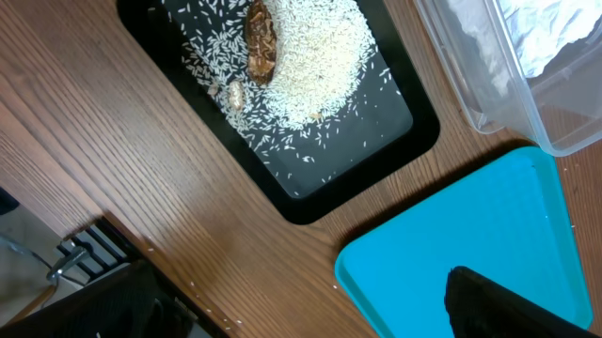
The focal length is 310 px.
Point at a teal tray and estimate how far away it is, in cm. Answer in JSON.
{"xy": [490, 226], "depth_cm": 41.0}
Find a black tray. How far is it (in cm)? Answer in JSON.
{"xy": [398, 130], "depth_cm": 33.9}
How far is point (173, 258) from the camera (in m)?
0.373
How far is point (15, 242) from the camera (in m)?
0.340
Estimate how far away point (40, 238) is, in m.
0.341
